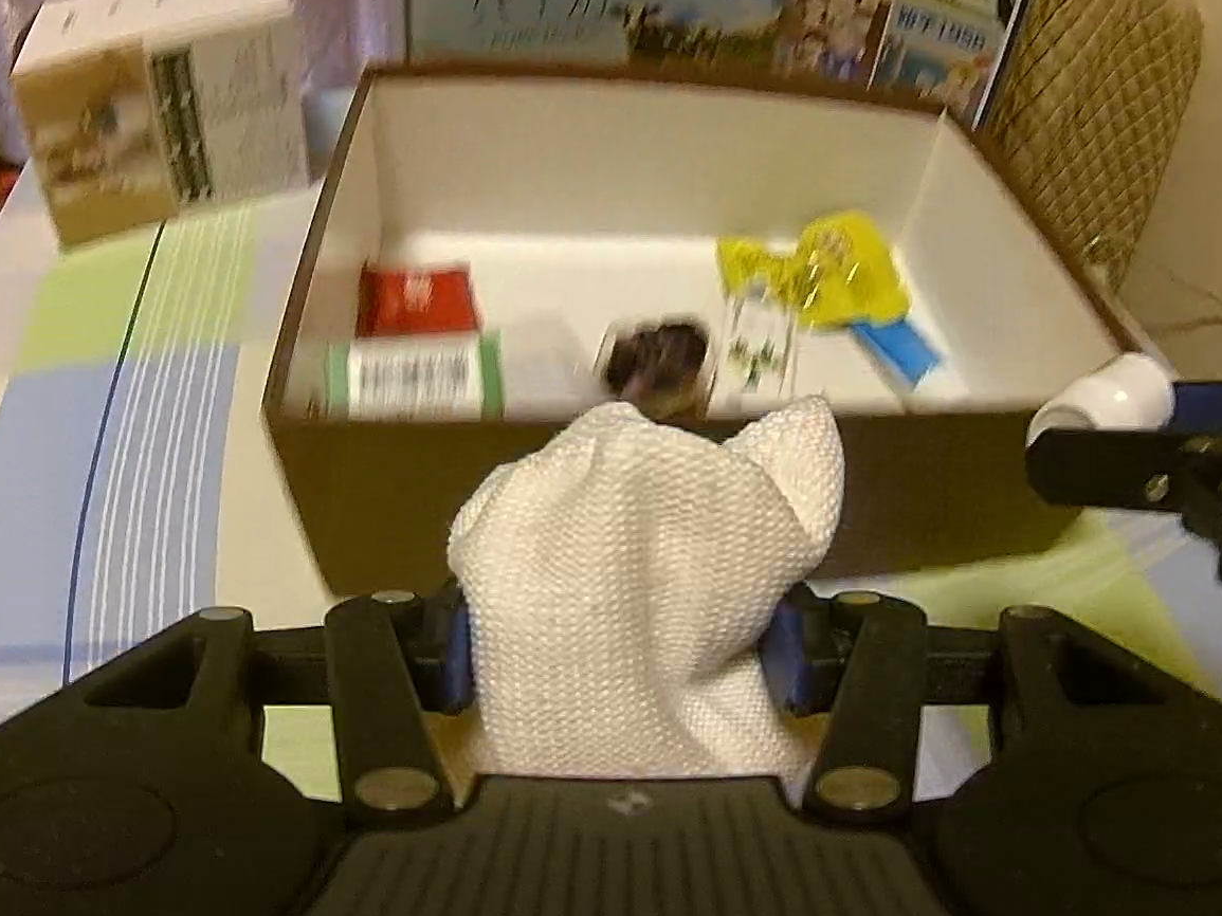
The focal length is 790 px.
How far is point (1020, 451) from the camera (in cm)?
27.1
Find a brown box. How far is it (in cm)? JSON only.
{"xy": [582, 188], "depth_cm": 45.0}
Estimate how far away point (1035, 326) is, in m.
0.363
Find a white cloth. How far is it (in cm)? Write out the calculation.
Location: (623, 566)
Edge pixels: (461, 583), (785, 588)
Apparent size = √((785 − 461)² + (588 − 583)²) = 324 px
True size ≈ 5.0 cm
Depth = focal length × true size ÷ apparent size = 790 × 5.0 ÷ 324 = 12.2 cm
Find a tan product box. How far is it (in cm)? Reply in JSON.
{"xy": [159, 93], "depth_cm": 38.3}
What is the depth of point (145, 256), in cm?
42.3
